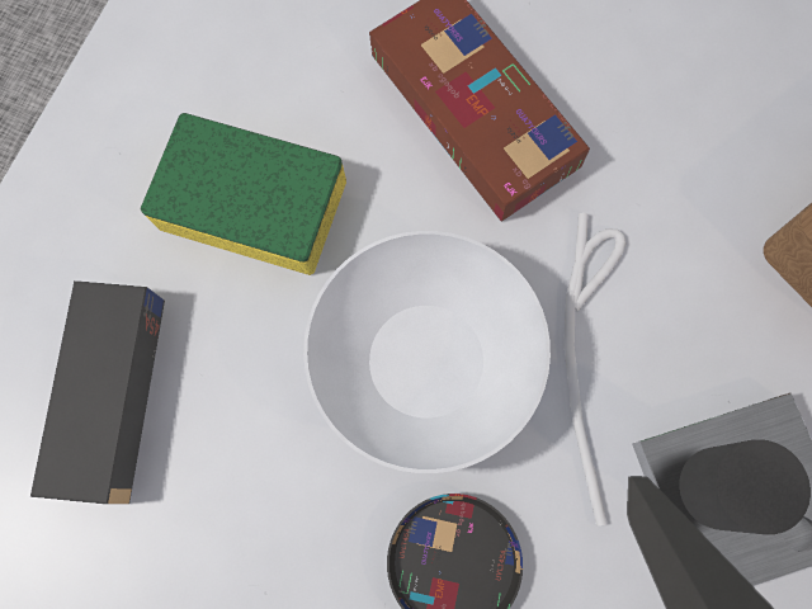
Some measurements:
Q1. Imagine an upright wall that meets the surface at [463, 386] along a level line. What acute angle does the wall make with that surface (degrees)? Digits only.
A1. 90

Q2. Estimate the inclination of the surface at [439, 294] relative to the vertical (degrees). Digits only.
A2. 45

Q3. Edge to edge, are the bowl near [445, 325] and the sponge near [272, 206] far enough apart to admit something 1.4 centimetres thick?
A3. yes

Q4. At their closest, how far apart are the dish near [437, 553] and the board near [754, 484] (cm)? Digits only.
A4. 7.7

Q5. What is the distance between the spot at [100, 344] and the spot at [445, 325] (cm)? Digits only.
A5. 18.8

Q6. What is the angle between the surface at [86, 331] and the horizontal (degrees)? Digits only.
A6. 0

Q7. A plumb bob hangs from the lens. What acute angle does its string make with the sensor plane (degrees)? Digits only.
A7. 76

